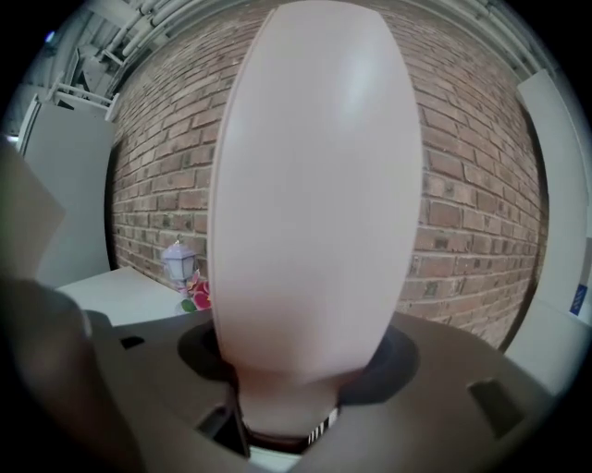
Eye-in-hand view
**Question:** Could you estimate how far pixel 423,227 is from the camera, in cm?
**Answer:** Approximately 23.2 centimetres

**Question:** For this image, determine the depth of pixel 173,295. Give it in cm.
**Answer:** Approximately 33.8 centimetres

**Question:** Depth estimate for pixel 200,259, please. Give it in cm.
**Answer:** Approximately 32.7 centimetres

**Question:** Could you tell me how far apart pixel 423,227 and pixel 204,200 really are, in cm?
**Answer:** Approximately 50.1 centimetres

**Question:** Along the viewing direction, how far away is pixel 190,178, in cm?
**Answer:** Approximately 30.5 centimetres

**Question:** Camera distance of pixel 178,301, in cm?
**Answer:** Approximately 31.6 centimetres

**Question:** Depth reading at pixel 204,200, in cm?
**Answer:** Approximately 30.4 centimetres

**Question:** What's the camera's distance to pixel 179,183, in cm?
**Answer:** Approximately 31.3 centimetres

